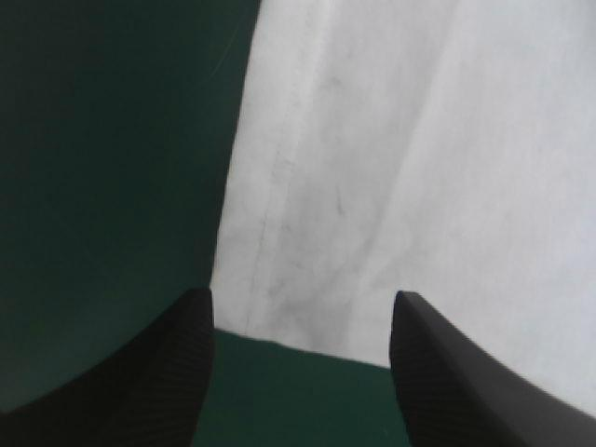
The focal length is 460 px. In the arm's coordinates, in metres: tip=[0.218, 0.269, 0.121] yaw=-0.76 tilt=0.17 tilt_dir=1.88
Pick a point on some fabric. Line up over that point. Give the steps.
Fabric: pixel (413, 154)
Going straight down, the gripper lands at: (315, 272)
Offset right in the picture ≈ 0.028 m
Offset up in the picture ≈ 0.042 m
Picture right, in the arm's axes = (cos(yaw), sin(yaw)) = (cos(-0.76), sin(-0.76)) = (0.725, -0.689)
Picture up, in the arm's axes = (-sin(yaw), cos(yaw)) = (0.689, 0.725)
Move = offset right × picture right + offset up × picture up = 0.028 × (0.725, -0.689) + 0.042 × (0.689, 0.725) = (0.049, 0.011) m
New position = tip + move = (0.218, 0.269) + (0.049, 0.011) = (0.267, 0.280) m
Distance to move = √(0.049² + 0.011²) = 0.050 m
Lined up already (within 0.02 m)? 0.050 ≥ 0.02, so no
